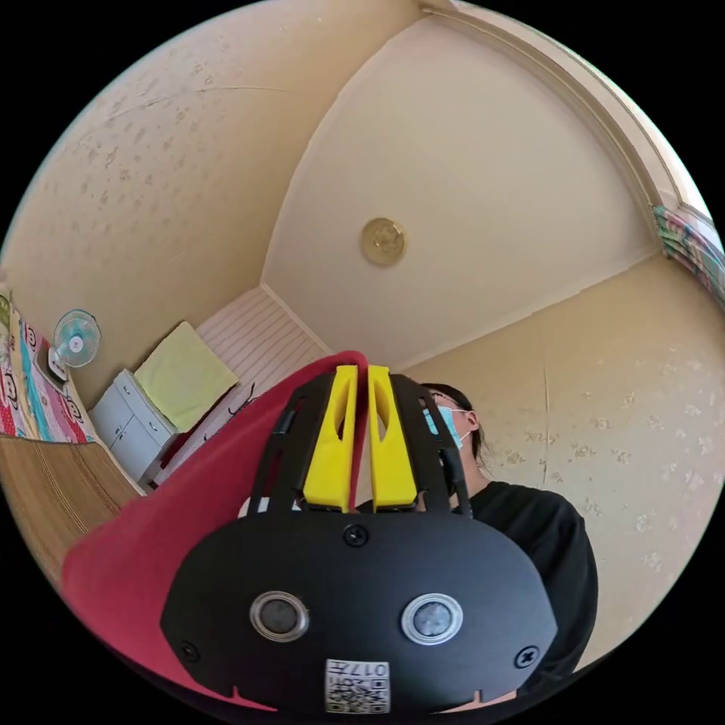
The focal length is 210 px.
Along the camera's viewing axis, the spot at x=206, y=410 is 224.0 cm out.
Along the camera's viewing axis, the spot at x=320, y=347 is 354.5 cm out.
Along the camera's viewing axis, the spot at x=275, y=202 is 198.6 cm out.
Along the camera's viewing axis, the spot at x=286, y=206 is 201.4 cm out.
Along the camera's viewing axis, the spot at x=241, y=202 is 160.0 cm out.
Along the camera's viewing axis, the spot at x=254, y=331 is 297.9 cm out.
